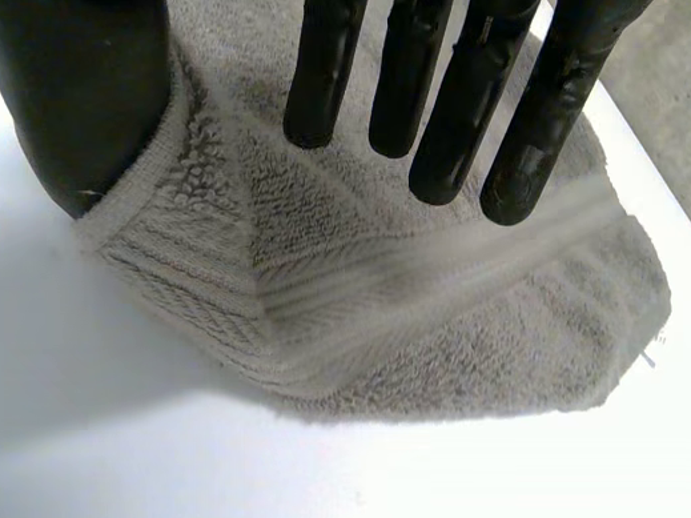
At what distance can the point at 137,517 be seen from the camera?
0.472 ft

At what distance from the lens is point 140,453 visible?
15.1 cm

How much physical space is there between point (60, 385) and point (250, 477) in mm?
62

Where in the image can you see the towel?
[452, 306]

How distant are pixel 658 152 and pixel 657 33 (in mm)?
137

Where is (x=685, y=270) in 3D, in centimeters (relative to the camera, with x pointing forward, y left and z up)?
(49.7, -32.2, -1.1)

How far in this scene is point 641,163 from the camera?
0.582 meters

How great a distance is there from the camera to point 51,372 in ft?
0.479

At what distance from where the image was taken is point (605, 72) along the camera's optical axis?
63.9 centimetres

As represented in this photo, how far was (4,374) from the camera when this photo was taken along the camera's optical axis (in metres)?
0.140

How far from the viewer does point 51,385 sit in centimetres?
14.5

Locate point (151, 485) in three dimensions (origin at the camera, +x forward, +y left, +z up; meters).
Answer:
(0.149, 0.055, -0.064)

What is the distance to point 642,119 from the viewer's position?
62.0 cm
